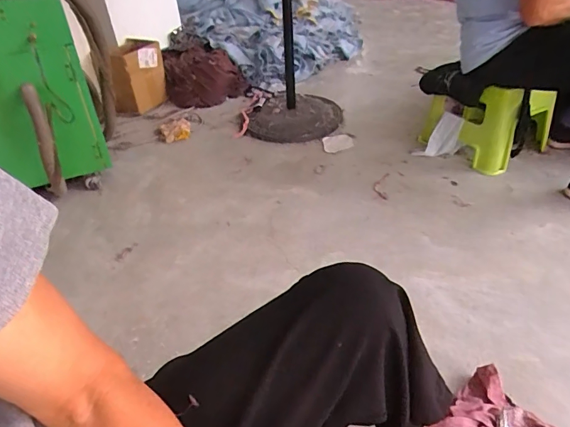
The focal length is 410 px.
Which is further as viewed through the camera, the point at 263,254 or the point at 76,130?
the point at 76,130

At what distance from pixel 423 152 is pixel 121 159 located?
1028 millimetres

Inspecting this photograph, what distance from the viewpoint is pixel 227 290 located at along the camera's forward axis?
0.908 m

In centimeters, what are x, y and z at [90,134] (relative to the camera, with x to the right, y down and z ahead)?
(-56.9, -23.1, 119.7)

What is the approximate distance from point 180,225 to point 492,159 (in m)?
0.953

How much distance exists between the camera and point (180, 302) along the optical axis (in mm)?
919

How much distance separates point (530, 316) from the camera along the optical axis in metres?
0.845

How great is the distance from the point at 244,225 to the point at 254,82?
0.945 meters

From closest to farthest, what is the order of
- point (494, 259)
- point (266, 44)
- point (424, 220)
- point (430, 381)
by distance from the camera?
point (430, 381)
point (494, 259)
point (424, 220)
point (266, 44)

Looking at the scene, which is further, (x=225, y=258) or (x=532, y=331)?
(x=225, y=258)

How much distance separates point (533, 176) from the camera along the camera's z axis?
4.121ft

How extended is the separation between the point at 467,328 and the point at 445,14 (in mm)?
2230

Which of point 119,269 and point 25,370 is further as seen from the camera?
point 119,269

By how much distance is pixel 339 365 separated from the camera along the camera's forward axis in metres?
0.359

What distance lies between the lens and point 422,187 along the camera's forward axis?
1.225 m

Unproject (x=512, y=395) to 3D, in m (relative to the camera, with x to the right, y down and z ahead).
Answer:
(0.404, 0.324, 0.726)

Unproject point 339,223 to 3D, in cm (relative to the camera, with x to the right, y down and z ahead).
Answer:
(14.6, 2.6, 110.9)

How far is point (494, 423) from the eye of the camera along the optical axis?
55.9 cm

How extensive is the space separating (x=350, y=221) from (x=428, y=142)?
43.4cm

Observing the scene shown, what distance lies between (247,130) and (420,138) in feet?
2.043

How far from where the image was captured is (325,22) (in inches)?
82.55

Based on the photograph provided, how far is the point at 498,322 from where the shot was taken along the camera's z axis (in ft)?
2.755

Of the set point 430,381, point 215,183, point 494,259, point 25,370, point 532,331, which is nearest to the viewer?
point 25,370
